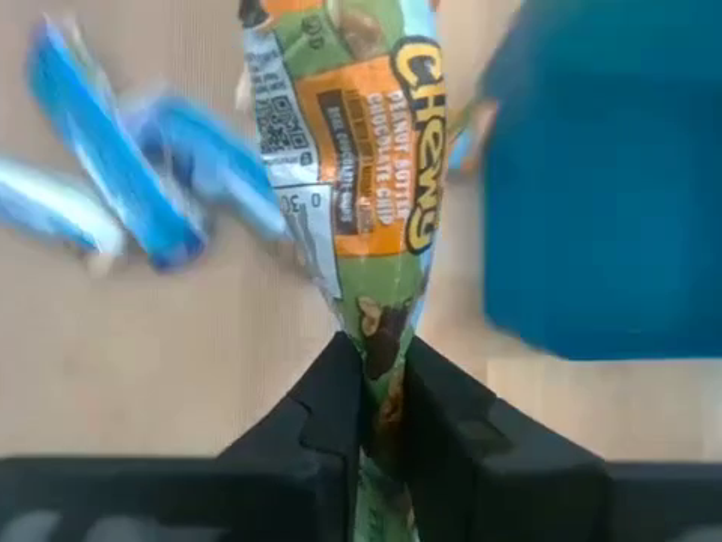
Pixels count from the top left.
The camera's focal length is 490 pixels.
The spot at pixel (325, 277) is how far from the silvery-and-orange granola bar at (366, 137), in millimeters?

24 mm

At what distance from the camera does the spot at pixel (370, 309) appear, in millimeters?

83 mm

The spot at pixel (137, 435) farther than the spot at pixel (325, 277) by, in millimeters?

166 mm

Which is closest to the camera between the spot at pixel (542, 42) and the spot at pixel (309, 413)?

The spot at pixel (309, 413)

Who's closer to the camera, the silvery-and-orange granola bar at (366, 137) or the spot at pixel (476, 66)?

The silvery-and-orange granola bar at (366, 137)

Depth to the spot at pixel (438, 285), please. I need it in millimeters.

289 mm

